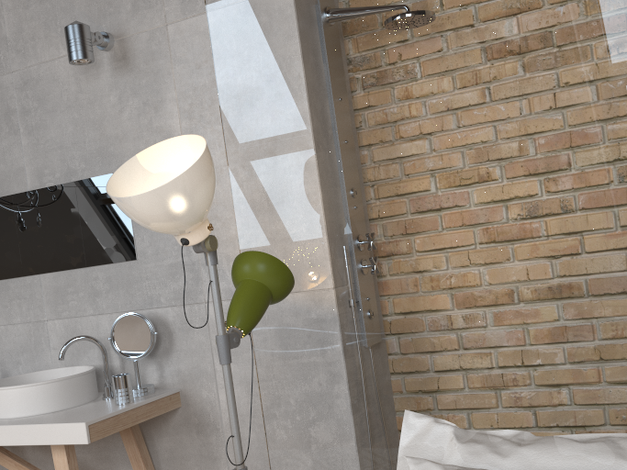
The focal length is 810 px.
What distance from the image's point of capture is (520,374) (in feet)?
6.88

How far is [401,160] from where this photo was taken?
7.25 ft

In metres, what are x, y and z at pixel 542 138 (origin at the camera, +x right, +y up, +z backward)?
(0.57, 0.24, -2.04)

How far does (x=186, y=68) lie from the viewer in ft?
10.7

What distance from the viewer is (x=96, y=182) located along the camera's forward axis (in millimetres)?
3477

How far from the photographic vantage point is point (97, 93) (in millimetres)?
3460

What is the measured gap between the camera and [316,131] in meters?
2.32

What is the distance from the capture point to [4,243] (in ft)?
12.3

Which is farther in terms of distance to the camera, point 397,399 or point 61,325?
point 61,325

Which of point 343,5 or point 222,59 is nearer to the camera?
point 343,5

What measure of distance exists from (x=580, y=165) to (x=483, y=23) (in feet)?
1.45

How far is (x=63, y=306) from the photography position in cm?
360

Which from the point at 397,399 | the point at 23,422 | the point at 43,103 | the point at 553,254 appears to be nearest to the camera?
the point at 553,254

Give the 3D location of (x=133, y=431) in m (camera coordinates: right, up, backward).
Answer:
(-0.75, -0.82, -3.36)

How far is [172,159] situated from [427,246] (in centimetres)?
71

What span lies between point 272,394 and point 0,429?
1.23 m

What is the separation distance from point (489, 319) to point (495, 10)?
0.79 meters

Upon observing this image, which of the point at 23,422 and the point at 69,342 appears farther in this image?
the point at 69,342

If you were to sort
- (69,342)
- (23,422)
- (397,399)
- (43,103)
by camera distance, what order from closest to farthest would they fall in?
(397,399) < (23,422) < (69,342) < (43,103)

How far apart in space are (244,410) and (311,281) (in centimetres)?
107

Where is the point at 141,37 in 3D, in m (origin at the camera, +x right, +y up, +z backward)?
(-0.70, 0.81, -3.34)

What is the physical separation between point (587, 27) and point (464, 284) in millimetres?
705

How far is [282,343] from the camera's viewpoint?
7.88 ft
